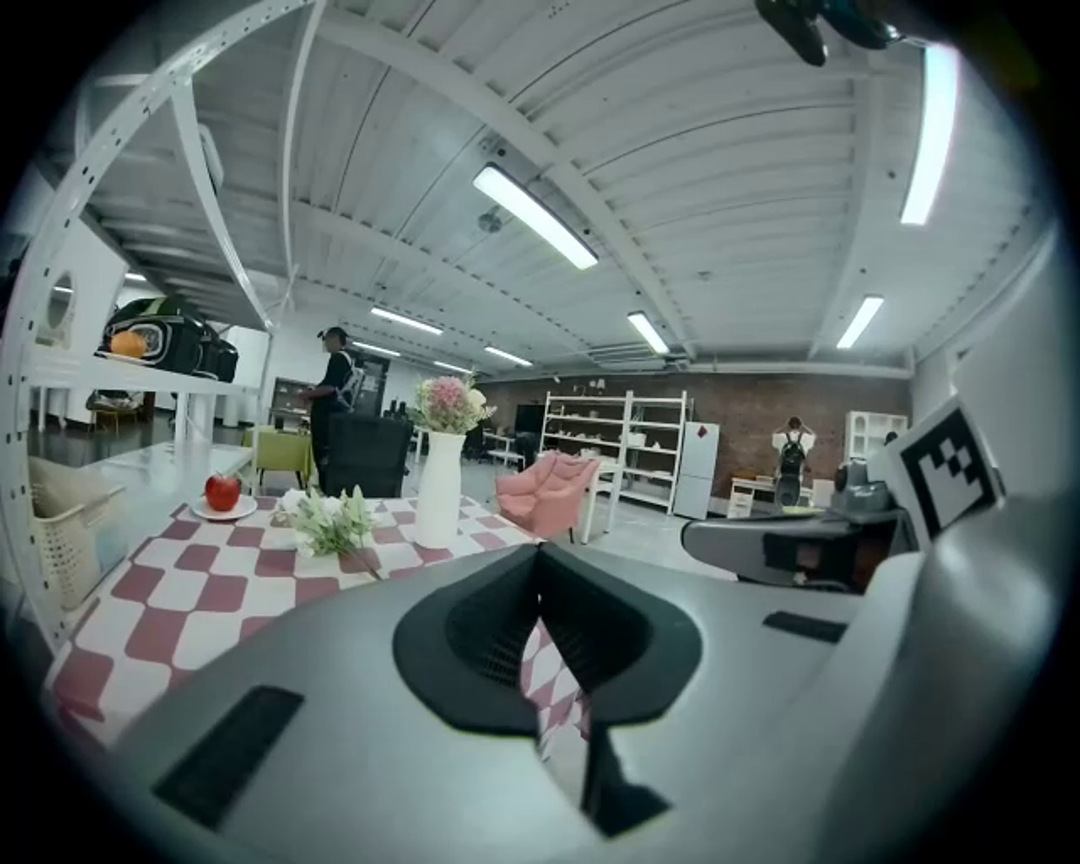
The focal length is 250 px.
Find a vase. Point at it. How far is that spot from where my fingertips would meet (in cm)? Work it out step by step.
Where the fingertips would meet: at (553, 539), depth ≈ 11.0 cm
Vase: at (441, 481), depth ≈ 48.4 cm
Forward = object depth − fingertip depth = 48.4 − 11.0 = 37.4 cm
Right of the fingertips ≈ -19.7 cm
Down from the fingertips ≈ 6.5 cm
Straight-line distance = √(forward² + right² + down²) = √(37.4² + (-19.7)² + 6.5²) = 42.8 cm
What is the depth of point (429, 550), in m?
0.458
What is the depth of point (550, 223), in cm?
158.2
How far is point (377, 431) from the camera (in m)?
1.343
